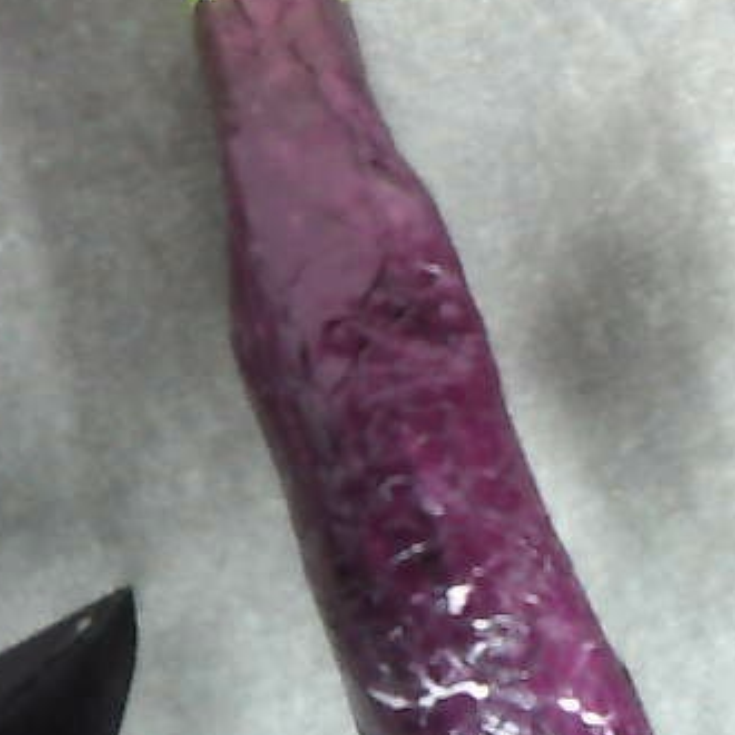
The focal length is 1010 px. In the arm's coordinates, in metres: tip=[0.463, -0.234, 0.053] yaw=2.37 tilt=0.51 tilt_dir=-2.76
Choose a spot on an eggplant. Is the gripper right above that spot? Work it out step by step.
Eggplant: pixel (419, 546)
Spot straight below the gripper: (446, 617)
Error right in the picture ≈ -0.005 m
Error up in the picture ≈ 0.009 m
Picture right, in the arm's axes = (cos(yaw), sin(yaw)) = (cos(2.37), sin(2.37)) = (-0.717, 0.697)
Picture up, in the arm's axes = (-sin(yaw), cos(yaw)) = (-0.697, -0.717)
Move = error right × picture right + error up × picture up = -0.005 × (-0.717, 0.697) + 0.009 × (-0.697, -0.717) = (-0.003, -0.010) m
Goal = tip + move = (0.463, -0.234) + (-0.003, -0.010) = (0.460, -0.244) m
Distance to move = √((-0.003)² + (-0.010)²) = 0.010 m
Lined up (within 0.02 m)? 0.010 < 0.02, so yes
